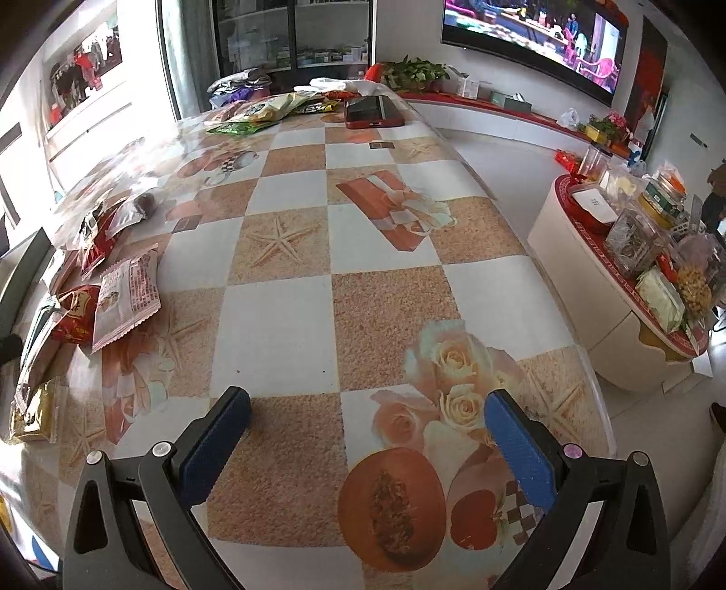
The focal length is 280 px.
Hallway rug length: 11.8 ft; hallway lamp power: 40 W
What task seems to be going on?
Picking up snack packets
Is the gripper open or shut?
The gripper is open.
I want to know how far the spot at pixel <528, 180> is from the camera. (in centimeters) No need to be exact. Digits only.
138
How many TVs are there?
There is one TV.
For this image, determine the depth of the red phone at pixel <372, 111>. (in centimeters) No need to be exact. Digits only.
31
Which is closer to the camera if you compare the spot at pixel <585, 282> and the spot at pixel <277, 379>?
spot at pixel <277, 379>
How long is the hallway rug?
11.8 ft
